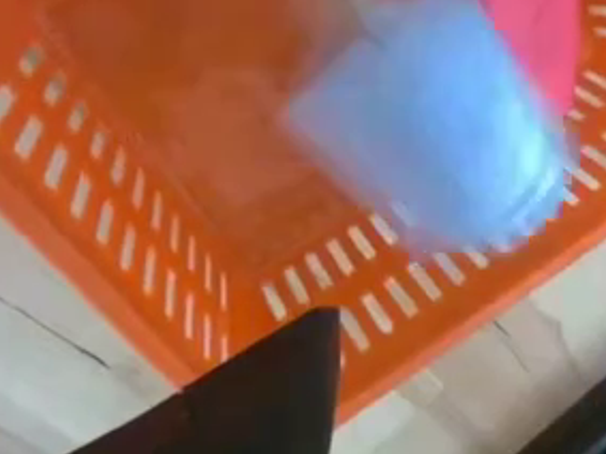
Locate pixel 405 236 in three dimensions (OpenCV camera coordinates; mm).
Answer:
(27, 2, 175)

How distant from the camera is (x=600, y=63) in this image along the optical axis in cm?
18.6

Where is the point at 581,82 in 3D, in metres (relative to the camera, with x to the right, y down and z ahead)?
(0.080, -0.042, 0.188)

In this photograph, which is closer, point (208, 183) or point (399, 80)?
point (399, 80)

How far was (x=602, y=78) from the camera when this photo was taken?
0.185 meters

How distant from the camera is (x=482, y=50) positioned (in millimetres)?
151

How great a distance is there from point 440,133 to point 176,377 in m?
0.076

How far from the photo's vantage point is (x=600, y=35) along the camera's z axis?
18.3 centimetres

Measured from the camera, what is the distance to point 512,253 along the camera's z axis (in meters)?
0.164

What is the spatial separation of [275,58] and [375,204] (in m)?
0.044

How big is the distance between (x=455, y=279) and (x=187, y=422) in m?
0.107

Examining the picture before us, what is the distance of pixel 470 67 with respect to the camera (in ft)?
0.495

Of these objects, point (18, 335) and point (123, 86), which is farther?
point (18, 335)

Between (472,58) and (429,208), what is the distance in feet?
0.121

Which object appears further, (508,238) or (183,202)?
(183,202)

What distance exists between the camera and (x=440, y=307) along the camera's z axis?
0.535ft

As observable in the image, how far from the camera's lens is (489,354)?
0.803 ft

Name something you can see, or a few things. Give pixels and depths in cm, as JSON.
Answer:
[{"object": "pink-red block", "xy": [544, 7], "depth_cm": 15.6}, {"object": "blurred pale blue-grey block", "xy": [427, 114], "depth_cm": 15.5}, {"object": "orange basket", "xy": [277, 288], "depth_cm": 19.5}]
